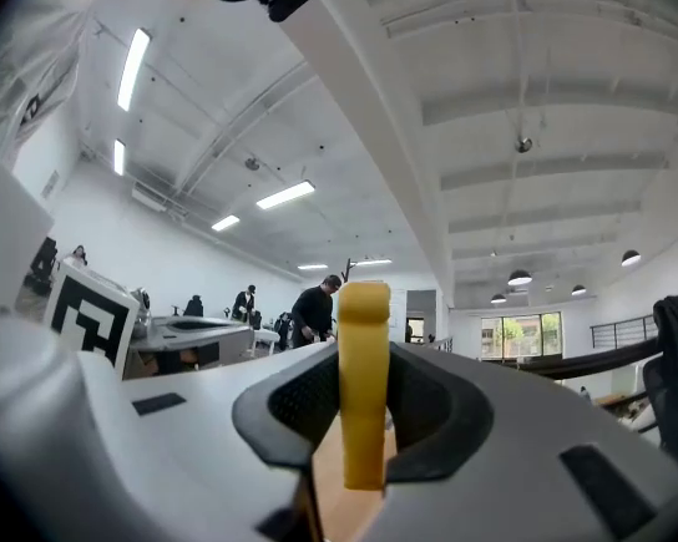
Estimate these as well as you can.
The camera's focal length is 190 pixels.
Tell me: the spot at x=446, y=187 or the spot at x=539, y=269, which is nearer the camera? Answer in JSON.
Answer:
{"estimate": "spot at x=446, y=187"}
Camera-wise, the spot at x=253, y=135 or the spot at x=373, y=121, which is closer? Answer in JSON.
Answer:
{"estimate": "spot at x=373, y=121"}
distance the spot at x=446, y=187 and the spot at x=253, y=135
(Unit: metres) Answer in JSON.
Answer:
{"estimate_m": 3.48}
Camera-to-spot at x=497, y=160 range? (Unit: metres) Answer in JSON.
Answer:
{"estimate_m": 2.13}
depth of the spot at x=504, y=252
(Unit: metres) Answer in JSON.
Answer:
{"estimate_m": 4.28}
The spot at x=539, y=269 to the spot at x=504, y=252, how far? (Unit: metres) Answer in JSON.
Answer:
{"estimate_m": 2.08}
